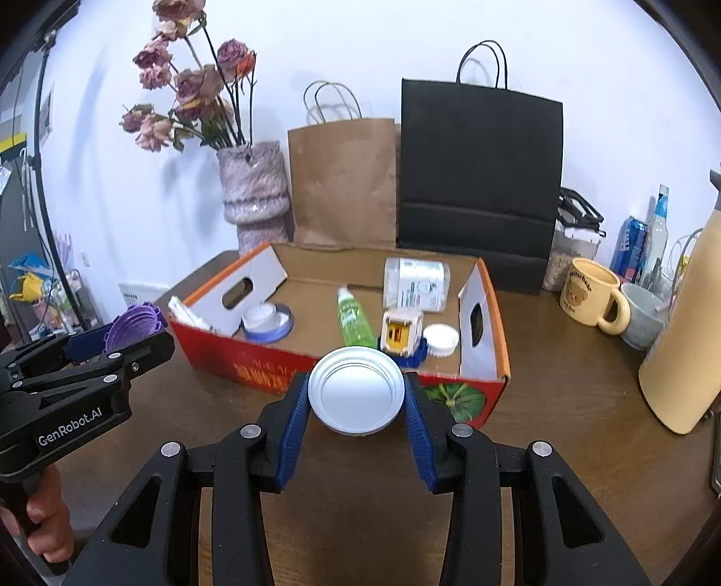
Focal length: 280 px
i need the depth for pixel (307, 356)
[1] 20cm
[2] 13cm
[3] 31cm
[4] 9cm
[1]
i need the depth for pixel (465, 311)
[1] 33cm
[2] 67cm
[1]
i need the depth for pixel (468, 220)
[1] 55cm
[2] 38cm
[2]
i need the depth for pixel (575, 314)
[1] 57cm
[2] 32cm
[2]
